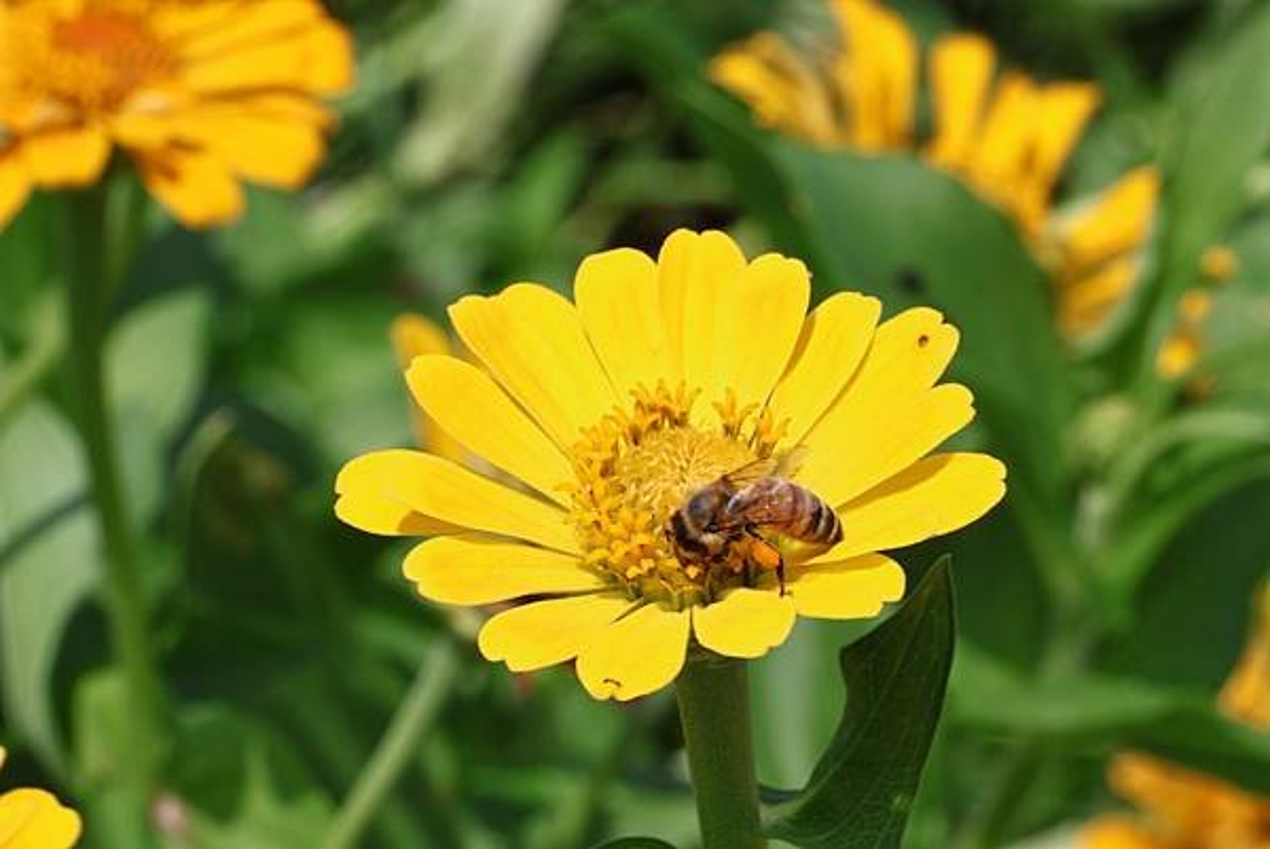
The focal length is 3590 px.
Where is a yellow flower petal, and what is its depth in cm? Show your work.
Location: (454, 496)
Opposite edges: (346, 464), (574, 534)
Apparent span = sqrt((574 - 346)**2 + (534 - 464)**2) = 239 px
Physical span ~ 1.7 cm
Distance = focal length * physical span / apparent span = 3590 * 1.7 / 239 = 25.5 cm
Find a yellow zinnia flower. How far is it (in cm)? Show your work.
Location: (661, 441)
Opposite edges: (337, 511), (972, 409)
Apparent span = sqrt((972 - 337)**2 + (511 - 409)**2) = 643 px
Physical span ~ 4.7 cm
Distance = focal length * physical span / apparent span = 3590 * 4.7 / 643 = 26.2 cm
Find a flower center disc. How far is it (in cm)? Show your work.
Location: (659, 488)
Opposite edges: (623, 587), (693, 394)
Apparent span = sqrt((693 - 623)**2 + (587 - 394)**2) = 205 px
Physical span ~ 1.5 cm
Distance = focal length * physical span / apparent span = 3590 * 1.5 / 205 = 26.3 cm
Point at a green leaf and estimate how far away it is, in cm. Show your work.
Location: (155, 386)
Opposite edges: (134, 515), (174, 293)
Apparent span = sqrt((174 - 134)**2 + (515 - 293)**2) = 226 px
Physical span ~ 2.5 cm
Distance = focal length * physical span / apparent span = 3590 * 2.5 / 226 = 39.7 cm
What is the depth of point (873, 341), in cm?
25.9
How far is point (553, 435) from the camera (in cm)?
27.0
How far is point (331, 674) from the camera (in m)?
0.361
